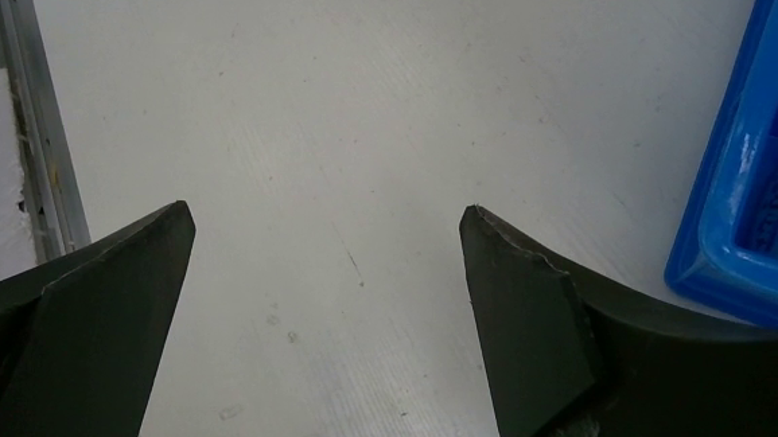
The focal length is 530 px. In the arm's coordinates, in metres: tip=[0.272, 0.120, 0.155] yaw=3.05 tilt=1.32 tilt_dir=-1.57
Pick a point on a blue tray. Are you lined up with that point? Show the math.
Blue tray: pixel (722, 265)
Where the gripper would land if it went straight down: (420, 299)
Gap right in the picture ≈ 0.110 m
Gap up in the picture ≈ -0.009 m, ignoring height (the point only appears above the landing spot because of the viewpoint)
Picture right, in the arm's axes = (cos(yaw), sin(yaw)) = (cos(3.05), sin(3.05)) = (-0.996, 0.091)
Picture up, in the arm's axes = (-sin(yaw), cos(yaw)) = (-0.091, -0.996)
Move = gap right × picture right + gap up × picture up = 0.110 × (-0.996, 0.091) + (-0.009) × (-0.091, -0.996) = (-0.109, 0.019) m
Target = tip + move = (0.272, 0.120) + (-0.109, 0.019) = (0.163, 0.139) m
Length of the move = √((-0.109)² + 0.019²) = 0.111 m
Lined up (within 0.02 m)? 0.111 ≥ 0.02, so no
